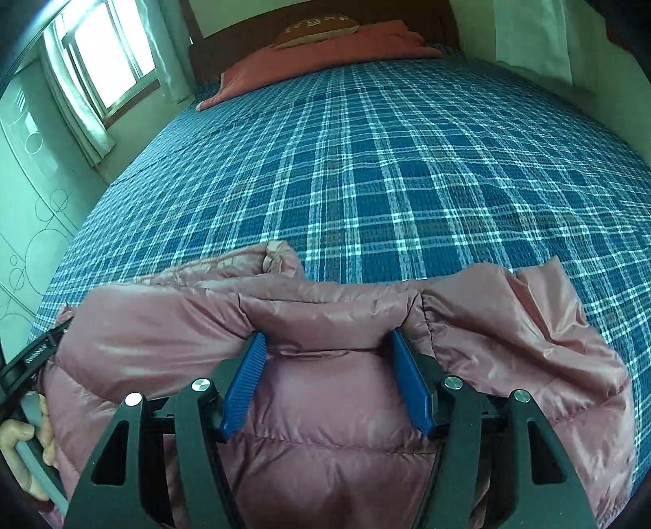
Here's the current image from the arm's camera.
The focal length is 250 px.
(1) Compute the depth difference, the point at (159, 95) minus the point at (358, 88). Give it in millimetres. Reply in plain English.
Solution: Along the optical axis, the point at (159, 95) is offset behind the point at (358, 88) by 725 millimeters.
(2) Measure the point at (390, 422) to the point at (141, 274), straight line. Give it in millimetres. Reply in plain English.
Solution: The vector from the point at (390, 422) to the point at (141, 274) has a length of 294 millimeters.
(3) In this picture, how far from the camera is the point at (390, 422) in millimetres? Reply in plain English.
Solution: The point at (390, 422) sits 94 millimeters from the camera.
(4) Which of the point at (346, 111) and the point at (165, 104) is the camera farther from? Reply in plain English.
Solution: Of the point at (346, 111) and the point at (165, 104), the more distant from the viewpoint is the point at (165, 104).
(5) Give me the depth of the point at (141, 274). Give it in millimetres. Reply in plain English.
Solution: Along the camera's viewing axis, the point at (141, 274) is 237 millimeters out.
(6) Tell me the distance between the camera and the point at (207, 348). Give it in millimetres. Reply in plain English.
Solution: The z-distance from the camera to the point at (207, 348) is 118 millimeters.
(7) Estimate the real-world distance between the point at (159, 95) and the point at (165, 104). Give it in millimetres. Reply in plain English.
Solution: The segment joining the point at (159, 95) and the point at (165, 104) has a length of 105 millimeters.
